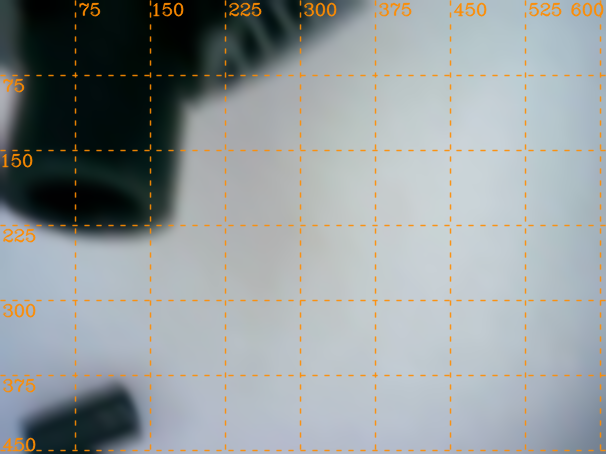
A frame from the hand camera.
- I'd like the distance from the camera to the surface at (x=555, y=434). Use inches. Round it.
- 9 inches
